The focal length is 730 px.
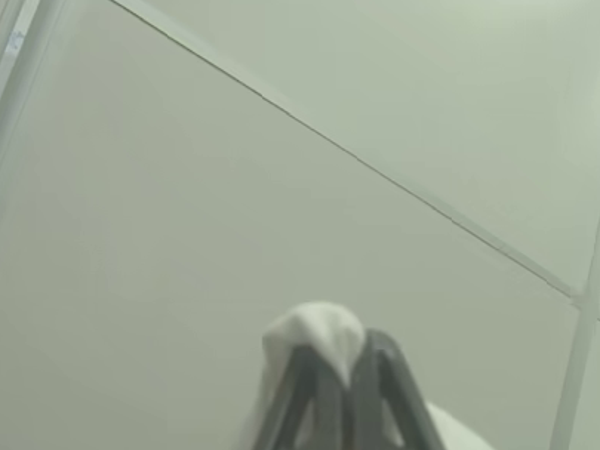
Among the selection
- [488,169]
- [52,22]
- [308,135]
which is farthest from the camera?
[488,169]

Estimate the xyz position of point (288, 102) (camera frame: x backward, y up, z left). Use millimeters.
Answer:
(-847, 137, 10)

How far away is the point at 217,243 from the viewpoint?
798mm

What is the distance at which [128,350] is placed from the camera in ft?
2.378

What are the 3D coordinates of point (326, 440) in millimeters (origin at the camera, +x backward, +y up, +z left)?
(-83, -25, -3)

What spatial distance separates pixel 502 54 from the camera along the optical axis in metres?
1.081

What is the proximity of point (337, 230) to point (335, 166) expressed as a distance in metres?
0.078

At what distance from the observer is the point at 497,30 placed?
3.518 feet

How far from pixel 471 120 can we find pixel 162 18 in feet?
1.577

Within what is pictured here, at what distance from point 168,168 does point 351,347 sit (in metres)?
0.685

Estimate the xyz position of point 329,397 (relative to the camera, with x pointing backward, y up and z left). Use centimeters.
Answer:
(-9.0, -2.2, -0.4)

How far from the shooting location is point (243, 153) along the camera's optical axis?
32.58 inches

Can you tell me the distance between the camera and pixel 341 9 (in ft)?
2.970

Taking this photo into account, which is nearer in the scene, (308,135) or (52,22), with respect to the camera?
(52,22)

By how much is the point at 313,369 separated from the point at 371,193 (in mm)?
857

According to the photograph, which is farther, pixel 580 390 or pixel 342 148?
pixel 580 390

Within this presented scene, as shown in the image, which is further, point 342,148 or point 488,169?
point 488,169

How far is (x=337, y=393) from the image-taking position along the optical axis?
0.090 m

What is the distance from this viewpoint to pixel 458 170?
3.367 feet

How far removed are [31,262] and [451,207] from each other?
1.868 feet

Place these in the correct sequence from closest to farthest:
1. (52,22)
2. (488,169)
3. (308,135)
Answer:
(52,22)
(308,135)
(488,169)

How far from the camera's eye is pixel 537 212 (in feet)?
3.723

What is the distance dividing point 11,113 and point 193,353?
0.290 meters
